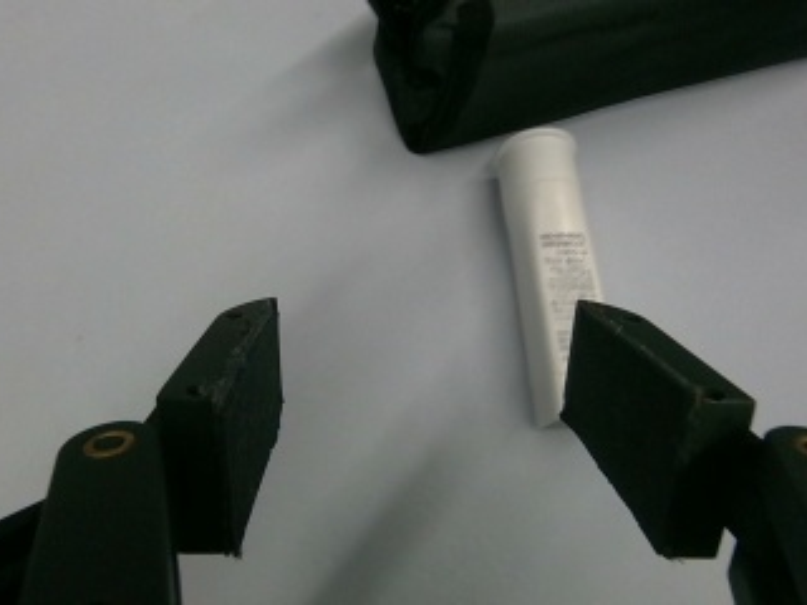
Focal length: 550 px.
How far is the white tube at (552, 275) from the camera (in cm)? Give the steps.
True size: about 2.2 cm
Edges: (516, 281), (593, 269)
Size in the image = sqrt((593 - 516)^2 + (281 - 269)^2) = 78 px
Distance from the camera = focal length * true size / size in the image = 550 * 2.2 / 78 = 15.5 cm
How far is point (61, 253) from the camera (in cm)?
18.0
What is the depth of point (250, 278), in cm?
17.6
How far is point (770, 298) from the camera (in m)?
0.179
